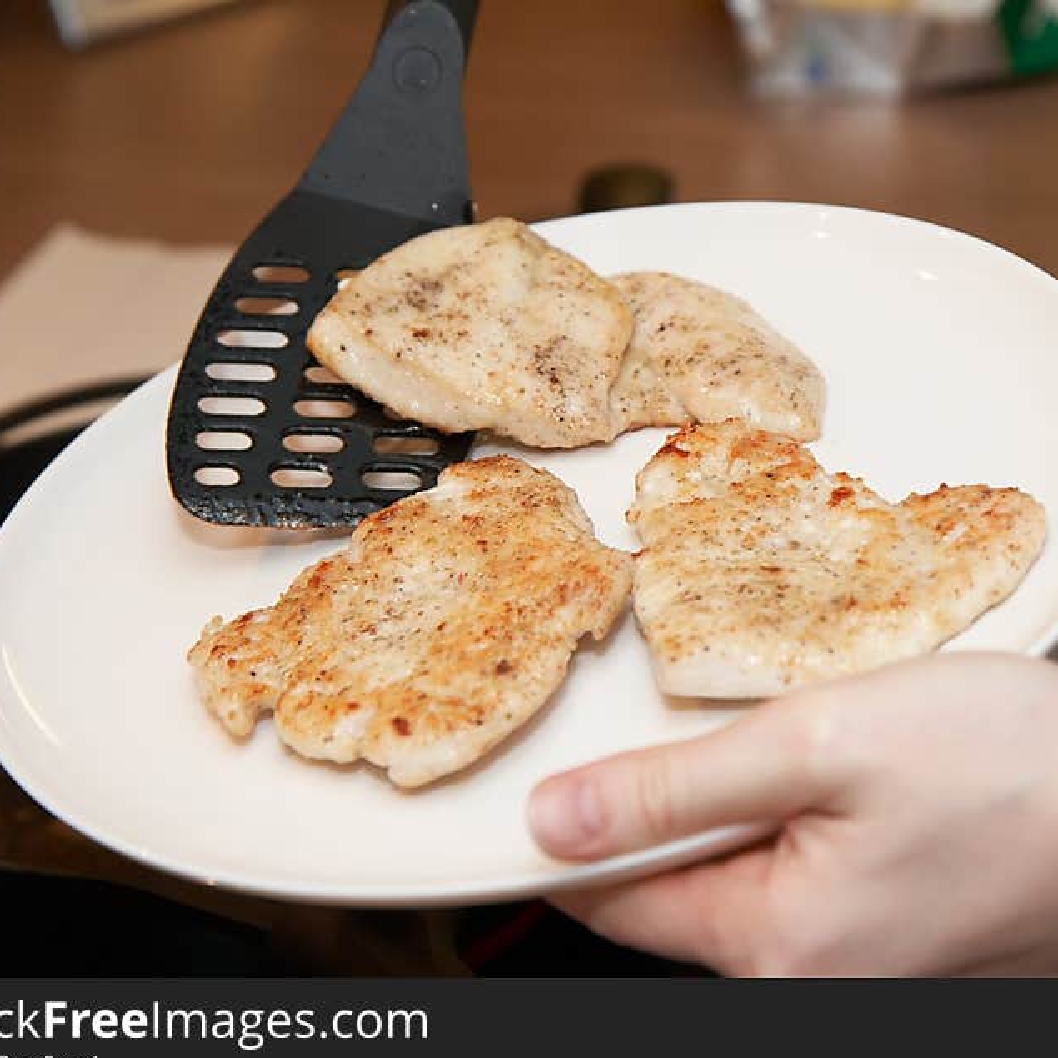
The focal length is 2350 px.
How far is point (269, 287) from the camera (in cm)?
57.0
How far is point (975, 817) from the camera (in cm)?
44.3
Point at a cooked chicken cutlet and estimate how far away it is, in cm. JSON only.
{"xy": [422, 627], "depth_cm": 50.4}
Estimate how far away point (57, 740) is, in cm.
48.7
